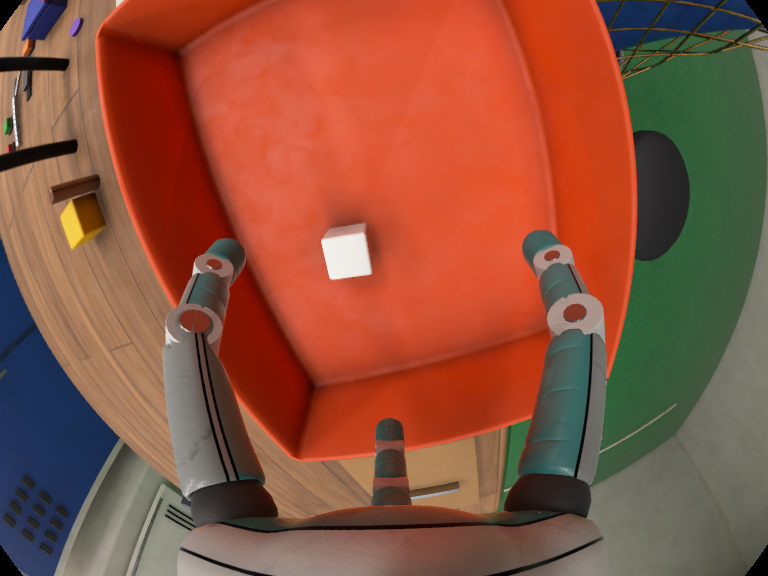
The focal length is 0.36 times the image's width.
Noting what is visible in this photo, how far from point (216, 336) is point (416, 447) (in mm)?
242

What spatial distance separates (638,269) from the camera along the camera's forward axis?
3.745 ft

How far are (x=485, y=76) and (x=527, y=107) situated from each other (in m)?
0.052

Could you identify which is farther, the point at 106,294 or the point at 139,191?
the point at 106,294

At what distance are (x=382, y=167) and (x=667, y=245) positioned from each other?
0.905 m

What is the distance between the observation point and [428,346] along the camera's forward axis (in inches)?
13.20

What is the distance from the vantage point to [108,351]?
0.372 m

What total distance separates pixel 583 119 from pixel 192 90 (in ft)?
1.224

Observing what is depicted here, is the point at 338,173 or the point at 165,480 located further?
the point at 165,480

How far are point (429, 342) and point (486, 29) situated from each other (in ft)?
1.175

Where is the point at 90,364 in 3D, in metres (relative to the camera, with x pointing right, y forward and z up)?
(-0.740, 0.399, -0.193)

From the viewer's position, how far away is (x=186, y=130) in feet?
0.652

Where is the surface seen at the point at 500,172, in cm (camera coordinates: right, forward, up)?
(11.5, 24.3, 11.4)

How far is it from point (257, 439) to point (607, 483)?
550.2 centimetres

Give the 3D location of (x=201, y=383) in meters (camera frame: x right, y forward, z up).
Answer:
(-0.042, 0.052, -0.022)

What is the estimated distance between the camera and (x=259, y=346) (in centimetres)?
26.9

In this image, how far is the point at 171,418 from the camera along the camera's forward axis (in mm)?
45

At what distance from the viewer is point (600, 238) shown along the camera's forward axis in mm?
190

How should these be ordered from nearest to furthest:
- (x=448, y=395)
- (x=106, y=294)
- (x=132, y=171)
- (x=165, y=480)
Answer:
(x=132, y=171) < (x=448, y=395) < (x=106, y=294) < (x=165, y=480)

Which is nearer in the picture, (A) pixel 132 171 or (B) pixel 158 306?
(A) pixel 132 171

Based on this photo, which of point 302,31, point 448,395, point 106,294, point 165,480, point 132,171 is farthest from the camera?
point 165,480

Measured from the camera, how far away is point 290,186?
24.9cm

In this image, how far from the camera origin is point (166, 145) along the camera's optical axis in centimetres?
17.1
